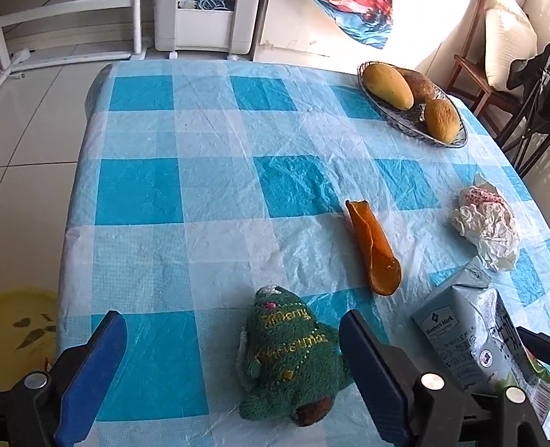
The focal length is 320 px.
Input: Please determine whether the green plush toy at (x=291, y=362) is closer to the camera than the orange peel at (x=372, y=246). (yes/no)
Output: yes
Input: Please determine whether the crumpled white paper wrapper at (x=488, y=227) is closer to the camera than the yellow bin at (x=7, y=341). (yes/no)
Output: yes
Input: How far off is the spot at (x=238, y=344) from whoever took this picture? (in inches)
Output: Roughly 6 in.
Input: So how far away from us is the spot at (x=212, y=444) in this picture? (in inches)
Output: 5 in or so.
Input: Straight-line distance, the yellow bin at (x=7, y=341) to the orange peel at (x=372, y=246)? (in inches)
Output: It comes to 18 in.
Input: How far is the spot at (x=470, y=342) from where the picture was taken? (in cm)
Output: I'd estimate 15 cm.
